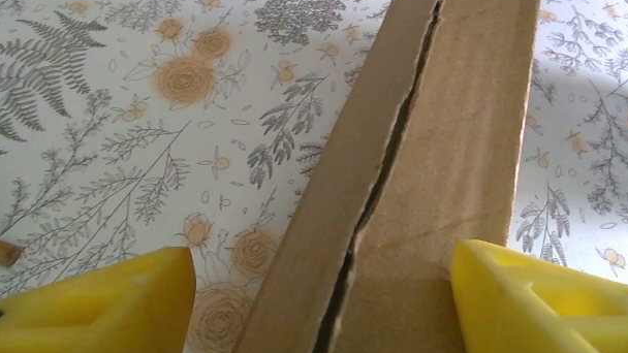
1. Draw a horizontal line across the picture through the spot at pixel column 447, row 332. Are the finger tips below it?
no
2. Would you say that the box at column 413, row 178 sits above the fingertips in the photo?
yes
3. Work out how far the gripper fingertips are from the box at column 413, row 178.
3.3 cm
